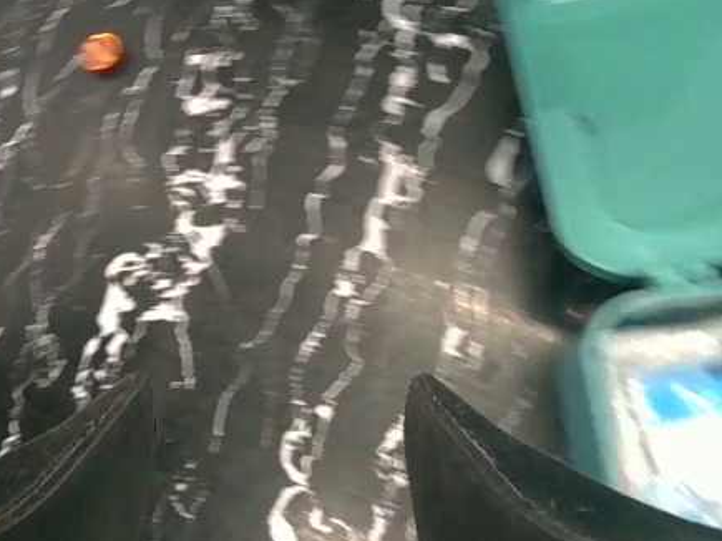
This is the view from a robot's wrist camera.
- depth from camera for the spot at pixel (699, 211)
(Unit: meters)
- 0.296 m
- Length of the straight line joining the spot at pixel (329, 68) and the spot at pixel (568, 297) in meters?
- 0.187 m
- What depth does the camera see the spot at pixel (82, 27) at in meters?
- 0.453 m
